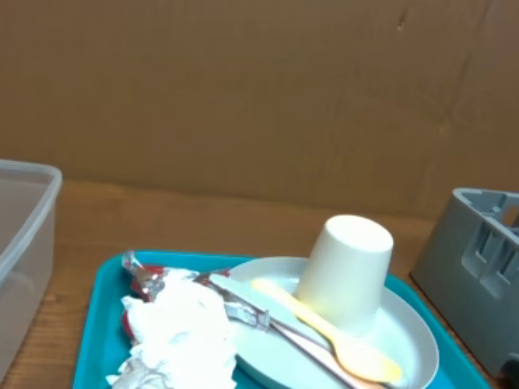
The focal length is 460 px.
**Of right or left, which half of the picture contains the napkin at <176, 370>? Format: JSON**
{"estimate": "left"}

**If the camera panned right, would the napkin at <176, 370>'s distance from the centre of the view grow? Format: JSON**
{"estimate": "yes"}

